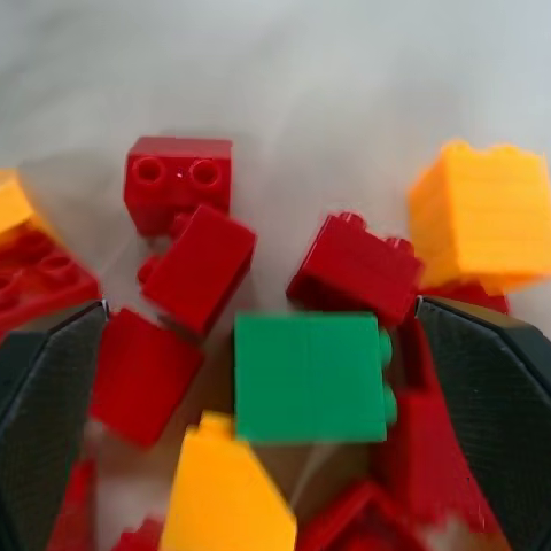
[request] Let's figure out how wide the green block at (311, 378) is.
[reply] 3.6 cm
